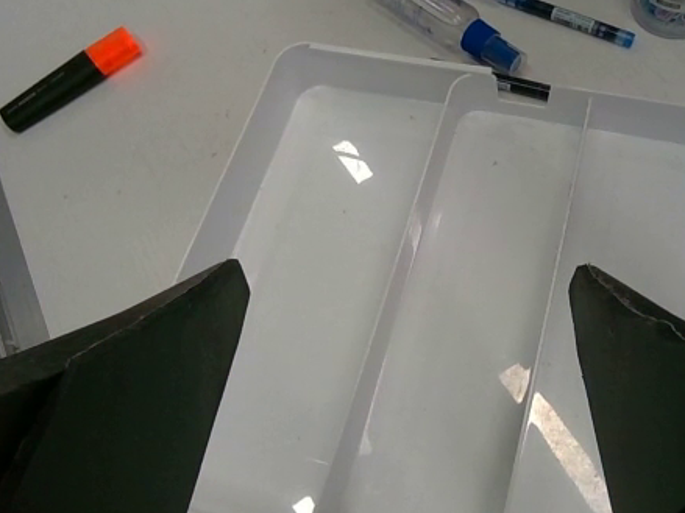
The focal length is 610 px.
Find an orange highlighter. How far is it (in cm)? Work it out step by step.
Location: (117, 47)
Edge pixels: (6, 123), (134, 38)
Apparent size = sqrt((134 - 6)^2 + (123 - 38)^2) = 154 px
Actual size: about 10.5 cm
Depth = focal length * actual size / apparent size = 610 * 10.5 / 154 = 41.6 cm
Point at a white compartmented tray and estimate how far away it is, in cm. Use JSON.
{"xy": [409, 211], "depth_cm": 36.7}
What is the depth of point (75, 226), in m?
0.39
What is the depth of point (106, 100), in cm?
43.8
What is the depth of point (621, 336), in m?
0.11
